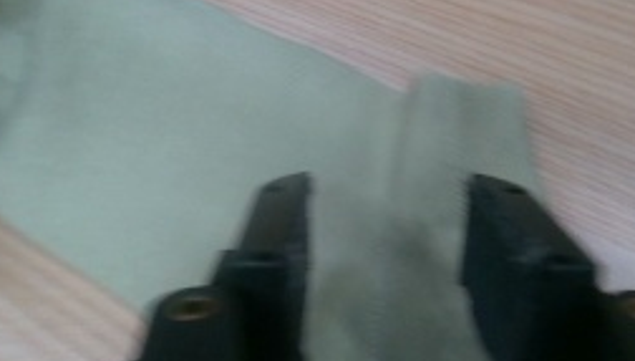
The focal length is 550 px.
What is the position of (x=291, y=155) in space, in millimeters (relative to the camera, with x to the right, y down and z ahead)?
(-6, -6, 127)

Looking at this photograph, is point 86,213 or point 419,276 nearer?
point 419,276

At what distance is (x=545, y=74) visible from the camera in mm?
140

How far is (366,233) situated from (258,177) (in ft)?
0.097

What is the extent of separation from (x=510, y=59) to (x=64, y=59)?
120mm

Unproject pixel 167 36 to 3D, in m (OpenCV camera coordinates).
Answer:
(-0.041, -0.039, 0.151)

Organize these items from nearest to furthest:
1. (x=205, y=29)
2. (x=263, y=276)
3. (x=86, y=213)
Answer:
(x=263, y=276)
(x=86, y=213)
(x=205, y=29)

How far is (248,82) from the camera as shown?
13.9 cm

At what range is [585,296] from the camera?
0.069 meters

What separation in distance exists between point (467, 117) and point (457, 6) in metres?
0.044

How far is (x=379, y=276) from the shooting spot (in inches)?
4.12

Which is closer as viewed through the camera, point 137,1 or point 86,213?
point 86,213

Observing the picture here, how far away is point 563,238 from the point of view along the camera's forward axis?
7.5 cm

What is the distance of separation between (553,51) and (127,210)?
0.114 m

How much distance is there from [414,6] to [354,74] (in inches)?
1.21

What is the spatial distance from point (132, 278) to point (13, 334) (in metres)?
0.040

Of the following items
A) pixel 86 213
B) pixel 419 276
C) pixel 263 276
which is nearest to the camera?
pixel 263 276

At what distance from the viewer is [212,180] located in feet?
0.415

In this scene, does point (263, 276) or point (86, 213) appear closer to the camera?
point (263, 276)

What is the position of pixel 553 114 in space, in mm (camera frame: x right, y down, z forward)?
(59, -16, 135)

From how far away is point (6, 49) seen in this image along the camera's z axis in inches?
6.20

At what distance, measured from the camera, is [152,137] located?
0.443ft

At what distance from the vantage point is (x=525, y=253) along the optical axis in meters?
0.072
